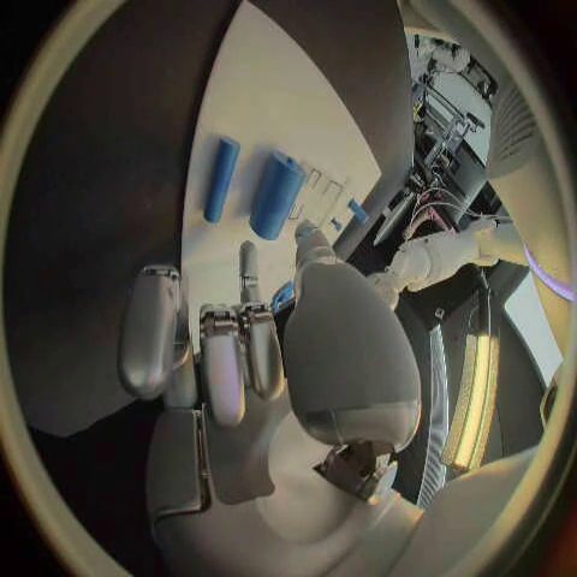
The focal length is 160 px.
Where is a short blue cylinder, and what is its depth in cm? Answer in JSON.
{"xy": [281, 180], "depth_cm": 11.3}
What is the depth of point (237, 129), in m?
0.087
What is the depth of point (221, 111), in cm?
7.2
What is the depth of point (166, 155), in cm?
7.0
